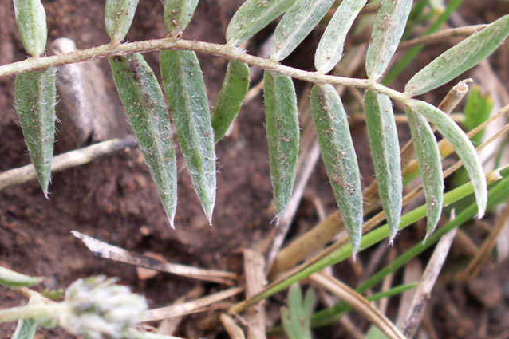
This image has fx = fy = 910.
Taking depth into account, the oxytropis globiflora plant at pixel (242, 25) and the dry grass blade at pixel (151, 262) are 3.7 cm apart.
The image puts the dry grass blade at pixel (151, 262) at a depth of 11.8 cm.
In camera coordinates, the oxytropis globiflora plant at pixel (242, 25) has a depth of 9.8 cm.
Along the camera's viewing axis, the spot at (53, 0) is 12.4 cm out.
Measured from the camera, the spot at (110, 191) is 11.9 cm away.
